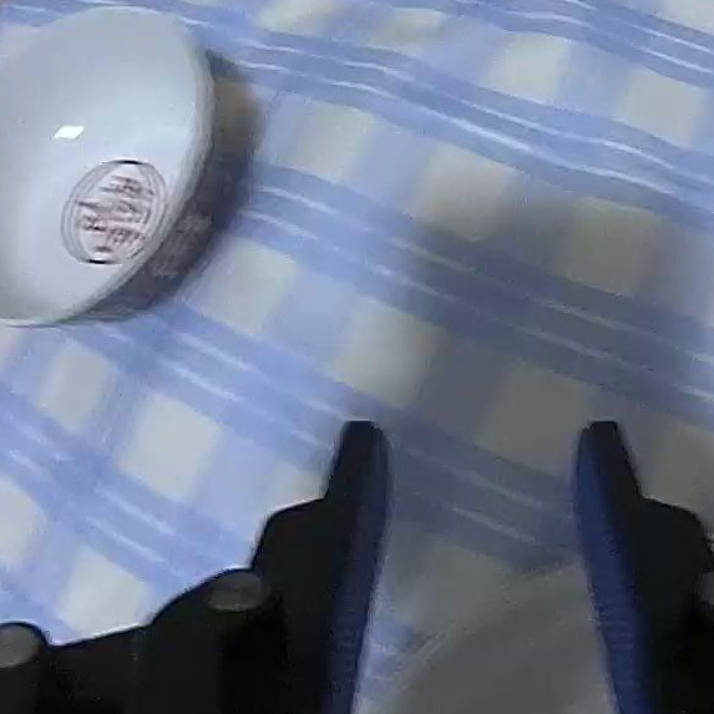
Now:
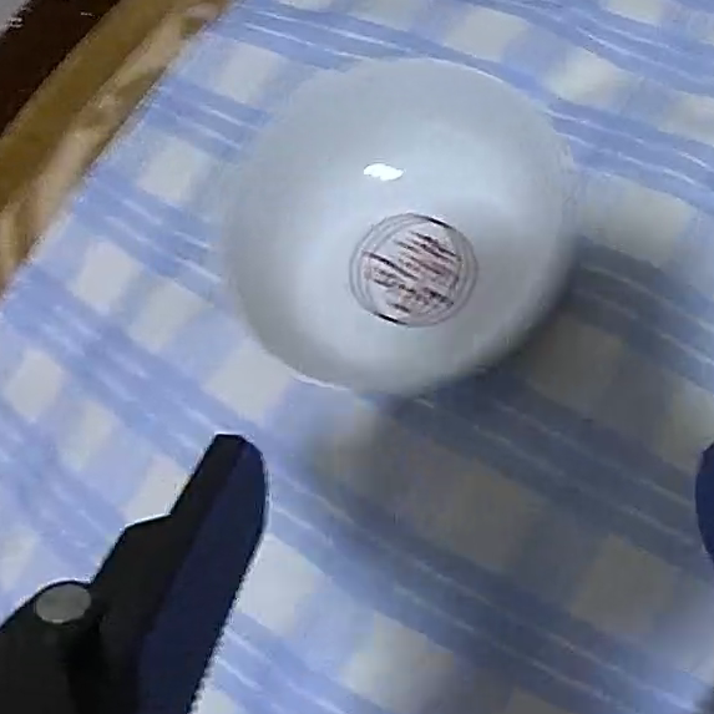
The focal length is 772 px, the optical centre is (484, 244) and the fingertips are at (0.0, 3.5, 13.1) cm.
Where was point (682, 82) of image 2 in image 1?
out of view
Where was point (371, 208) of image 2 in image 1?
[79, 159]
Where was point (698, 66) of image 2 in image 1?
out of view
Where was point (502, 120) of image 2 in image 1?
[165, 55]
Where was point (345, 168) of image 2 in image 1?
[41, 125]
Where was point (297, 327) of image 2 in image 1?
[4, 276]
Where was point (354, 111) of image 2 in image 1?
[43, 70]
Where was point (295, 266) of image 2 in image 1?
[7, 221]
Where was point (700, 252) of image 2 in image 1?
[383, 163]
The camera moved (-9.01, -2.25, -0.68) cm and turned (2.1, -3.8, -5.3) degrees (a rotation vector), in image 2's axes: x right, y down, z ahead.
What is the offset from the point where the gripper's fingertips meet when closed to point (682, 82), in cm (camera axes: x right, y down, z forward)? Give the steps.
In image 1: out of view, so can't triangulate
Depth ≈ 30.7 cm
Right of the camera ≈ 8.2 cm
Down from the camera ≈ -6.7 cm
From the fingertips = (right, down, depth) - fingertips = (8.2, -6.7, 30.7) - (0.0, 3.5, 13.1) = (8.2, -10.2, 17.6) cm
Between the fingers? no
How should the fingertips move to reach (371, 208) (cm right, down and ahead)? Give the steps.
In image 1: (79, 159)
Lens distortion: too large to triangulate
Depth ≈ 27.6 cm
Right of the camera = (x - centre x) · depth / focal length = (371 - 484) · 27.6 / 772 = -4.0 cm
Down from the camera = (y - centre y) · depth / focal length = (208 - 244) · 27.6 / 772 = -1.3 cm
From the fingertips = (right, down, depth) - fingertips = (-4.0, -1.3, 27.6) - (0.0, 3.5, 13.1) = (-4.0, -4.8, 14.5) cm
Between the fingers? no
